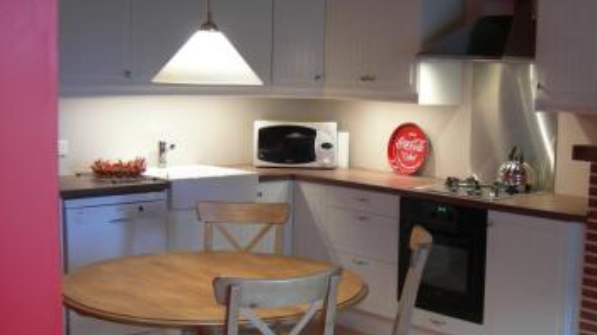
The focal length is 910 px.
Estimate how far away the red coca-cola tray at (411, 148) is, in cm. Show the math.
Edge pixels: (408, 122), (408, 175)
True size: about 34.5 cm
Size in the image = 175 - 122 = 53 px
Distance from the camera = focal length * true size / size in the image = 910 * 34.5 / 53 = 592.4 cm
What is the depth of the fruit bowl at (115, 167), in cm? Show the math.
Edge pixels: (90, 169), (146, 167)
True size: about 31.5 cm
Size in the image = sqrt((146 - 90)^2 + (169 - 167)^2) = 56 px
Distance from the camera = focal length * true size / size in the image = 910 * 31.5 / 56 = 511.9 cm
